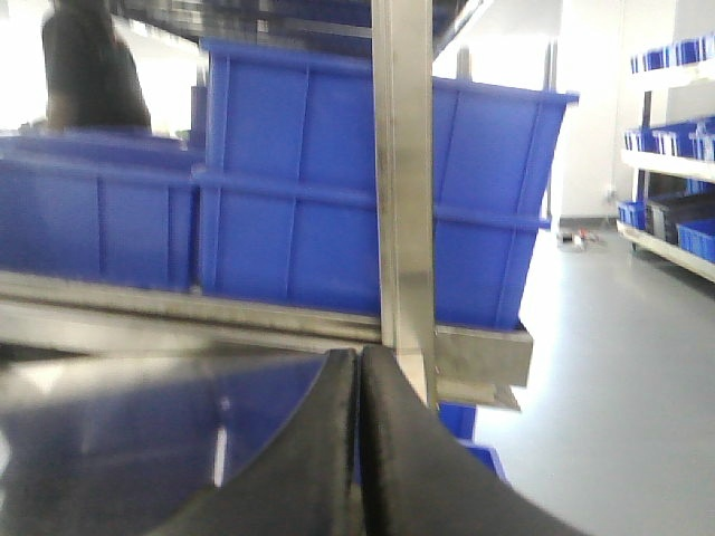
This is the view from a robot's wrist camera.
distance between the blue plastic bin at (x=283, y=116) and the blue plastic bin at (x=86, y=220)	12.9 inches
